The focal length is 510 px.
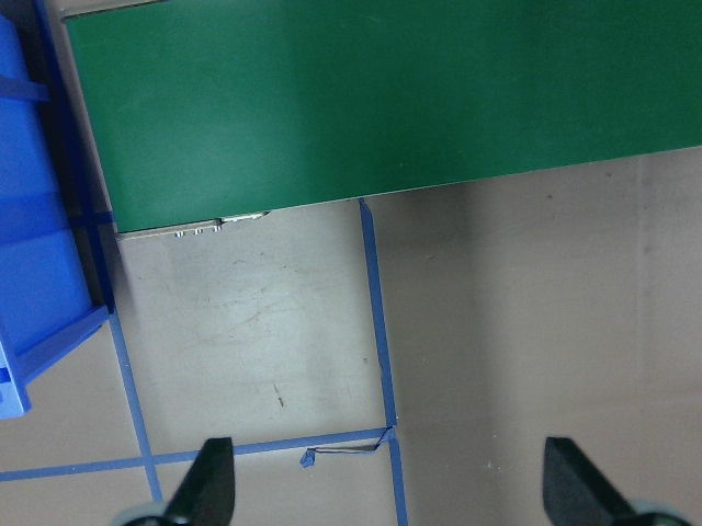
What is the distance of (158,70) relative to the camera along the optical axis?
0.347 metres

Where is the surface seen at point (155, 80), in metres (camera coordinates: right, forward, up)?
(-0.138, 0.348, 0.125)

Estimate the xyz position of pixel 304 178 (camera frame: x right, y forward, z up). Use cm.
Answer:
(-3.7, 36.4, 6.0)

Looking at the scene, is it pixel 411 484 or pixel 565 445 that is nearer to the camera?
pixel 565 445

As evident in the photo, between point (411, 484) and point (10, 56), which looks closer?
point (10, 56)

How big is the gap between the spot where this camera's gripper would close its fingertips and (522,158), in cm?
26.5

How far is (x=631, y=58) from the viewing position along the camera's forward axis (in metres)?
0.350

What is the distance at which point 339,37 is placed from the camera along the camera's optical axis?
13.57 inches

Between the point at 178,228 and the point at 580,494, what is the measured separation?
320 millimetres

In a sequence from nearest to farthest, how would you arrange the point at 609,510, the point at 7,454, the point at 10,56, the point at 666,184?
the point at 609,510 → the point at 10,56 → the point at 666,184 → the point at 7,454

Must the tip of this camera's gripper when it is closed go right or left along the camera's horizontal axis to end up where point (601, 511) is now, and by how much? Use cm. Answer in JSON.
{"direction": "right", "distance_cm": 4.2}

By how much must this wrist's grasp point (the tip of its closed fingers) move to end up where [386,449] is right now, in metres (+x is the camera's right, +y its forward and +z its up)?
(0.018, 0.332, -0.124)

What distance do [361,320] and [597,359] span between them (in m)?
0.224

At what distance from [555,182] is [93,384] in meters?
0.456

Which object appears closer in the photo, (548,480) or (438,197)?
(548,480)

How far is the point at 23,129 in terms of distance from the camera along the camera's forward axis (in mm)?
389

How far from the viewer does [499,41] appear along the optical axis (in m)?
0.347

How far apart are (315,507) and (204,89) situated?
1.318 ft

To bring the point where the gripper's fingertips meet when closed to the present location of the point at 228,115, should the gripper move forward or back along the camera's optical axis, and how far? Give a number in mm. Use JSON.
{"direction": "forward", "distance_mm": 194}

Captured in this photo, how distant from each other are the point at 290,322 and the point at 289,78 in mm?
215

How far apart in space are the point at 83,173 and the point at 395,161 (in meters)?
0.267

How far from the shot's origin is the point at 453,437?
0.490 metres

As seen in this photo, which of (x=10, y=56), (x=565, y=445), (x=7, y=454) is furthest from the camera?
(x=7, y=454)

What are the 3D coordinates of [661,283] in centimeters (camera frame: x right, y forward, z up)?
(27.7, 45.8, -1.9)

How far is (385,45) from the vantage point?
0.346 meters

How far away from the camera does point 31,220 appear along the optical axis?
38.3 centimetres

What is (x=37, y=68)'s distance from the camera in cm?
40.9
